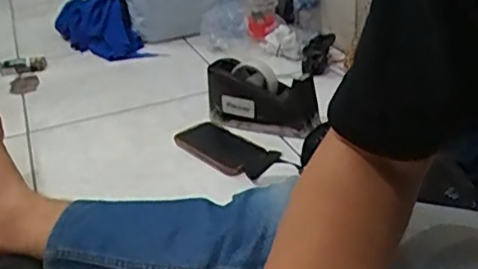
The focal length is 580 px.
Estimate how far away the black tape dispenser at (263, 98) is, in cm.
98.0
